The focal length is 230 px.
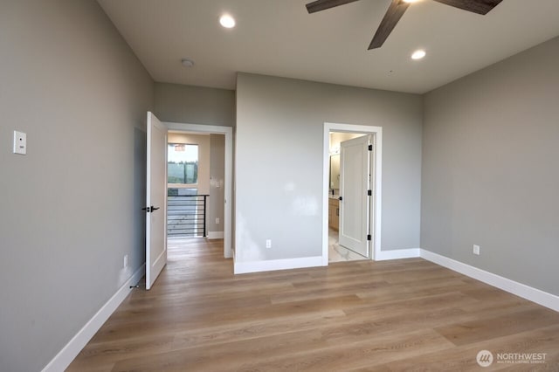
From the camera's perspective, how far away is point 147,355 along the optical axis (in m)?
1.64

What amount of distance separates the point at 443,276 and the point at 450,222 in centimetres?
80

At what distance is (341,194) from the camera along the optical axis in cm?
461

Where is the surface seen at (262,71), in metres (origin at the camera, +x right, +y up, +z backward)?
(-0.23, 1.53, -3.05)

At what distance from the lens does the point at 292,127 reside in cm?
327

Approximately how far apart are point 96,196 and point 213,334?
1502mm

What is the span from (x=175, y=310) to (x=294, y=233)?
5.64 feet

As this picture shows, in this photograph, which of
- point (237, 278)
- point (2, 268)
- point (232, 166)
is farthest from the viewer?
point (232, 166)

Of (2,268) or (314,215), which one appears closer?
(2,268)

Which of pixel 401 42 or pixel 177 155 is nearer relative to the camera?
pixel 401 42

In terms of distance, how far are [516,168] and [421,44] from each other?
177cm

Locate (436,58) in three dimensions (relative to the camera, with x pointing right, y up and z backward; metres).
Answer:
(1.88, 1.52, -2.74)

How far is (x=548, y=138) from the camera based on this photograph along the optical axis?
7.72 ft

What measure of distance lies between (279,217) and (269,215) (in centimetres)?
16

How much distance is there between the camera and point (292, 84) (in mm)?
3273

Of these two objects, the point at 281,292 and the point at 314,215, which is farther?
the point at 314,215

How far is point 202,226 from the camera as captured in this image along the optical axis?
233 inches

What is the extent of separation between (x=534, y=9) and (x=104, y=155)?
3896 mm

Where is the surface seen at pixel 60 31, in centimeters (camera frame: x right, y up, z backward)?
(-143, 101, -149)

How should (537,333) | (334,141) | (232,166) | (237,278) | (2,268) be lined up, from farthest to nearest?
(334,141) > (232,166) > (237,278) > (537,333) > (2,268)

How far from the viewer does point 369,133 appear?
12.1 feet

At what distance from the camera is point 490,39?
92.2 inches

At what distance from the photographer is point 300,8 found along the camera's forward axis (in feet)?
6.42
